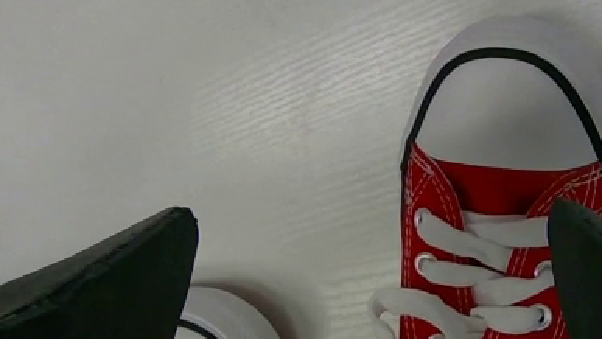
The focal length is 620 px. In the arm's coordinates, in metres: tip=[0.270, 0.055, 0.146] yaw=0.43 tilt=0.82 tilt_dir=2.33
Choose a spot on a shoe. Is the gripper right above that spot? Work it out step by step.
Shoe: pixel (507, 122)
Going straight down, the gripper lands at: (450, 168)
Error right in the picture ≈ 0.021 m
Error up in the picture ≈ 0.017 m
Picture right, in the arm's axes = (cos(yaw), sin(yaw)) = (cos(0.43), sin(0.43)) = (0.909, 0.417)
Picture up, in the arm's axes = (-sin(yaw), cos(yaw)) = (-0.417, 0.909)
Move = error right * picture right + error up * picture up = 0.021 * (0.909, 0.417) + 0.017 * (-0.417, 0.909) = (0.012, 0.024) m
Target = tip + move = (0.270, 0.055) + (0.012, 0.024) = (0.282, 0.079) m
Length of the move = sqrt(0.012^2 + 0.024^2) = 0.027 m
Lined up (within 0.02 m)? 0.027 >= 0.02, so no
